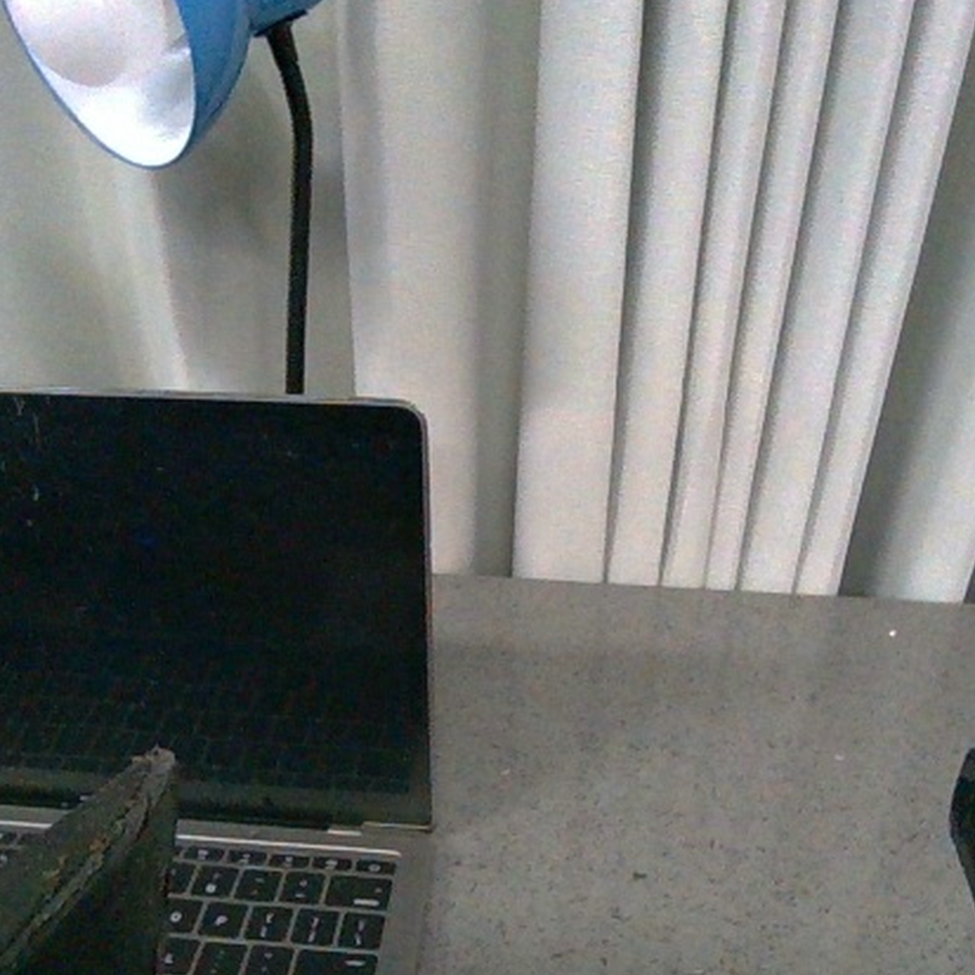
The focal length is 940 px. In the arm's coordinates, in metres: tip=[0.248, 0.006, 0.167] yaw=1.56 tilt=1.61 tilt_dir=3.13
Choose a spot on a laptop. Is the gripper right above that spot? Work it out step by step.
Laptop: pixel (76, 605)
Spot straight below the gripper: below the picture
Gap right in the picture ≈ -0.165 m
Gap up in the picture ≈ 0.231 m
Picture right, in the arm's axes = (cos(yaw), sin(yaw)) = (cos(1.56), sin(1.56)) = (0.011, 1.000)
Picture up, in the arm's axes = (-sin(yaw), cos(yaw)) = (-1.000, 0.011)
Move = gap right × picture right + gap up × picture up = -0.165 × (0.011, 1.000) + 0.231 × (-1.000, 0.011) = (-0.233, -0.162) m
New position = tip + move = (0.248, 0.006) + (-0.233, -0.162) = (0.015, -0.156) m
Length of the move = √((-0.233)² + (-0.162)²) = 0.284 m
Lined up (within 0.02 m)? 0.284 ≥ 0.02, so no
